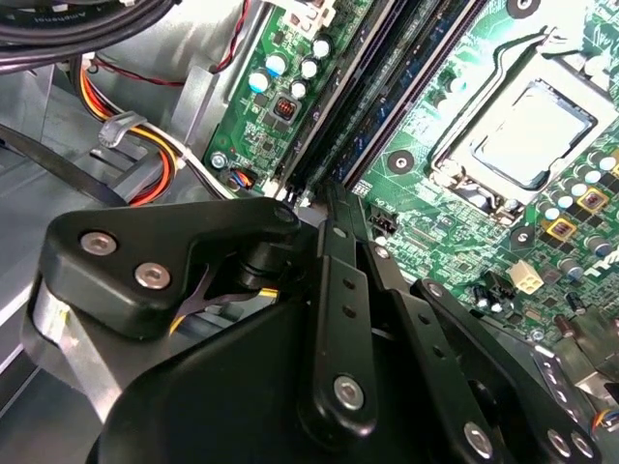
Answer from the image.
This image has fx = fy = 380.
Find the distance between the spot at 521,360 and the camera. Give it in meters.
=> Approximately 0.22 meters.
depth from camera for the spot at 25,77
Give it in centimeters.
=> The camera is 12 centimeters from the spot at 25,77.
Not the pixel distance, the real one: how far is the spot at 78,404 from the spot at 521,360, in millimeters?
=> Around 236 millimeters.
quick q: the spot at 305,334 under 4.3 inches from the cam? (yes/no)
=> yes
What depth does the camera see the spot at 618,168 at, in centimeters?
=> I'd say 16 centimeters.
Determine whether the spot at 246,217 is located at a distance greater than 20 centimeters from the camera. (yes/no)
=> no
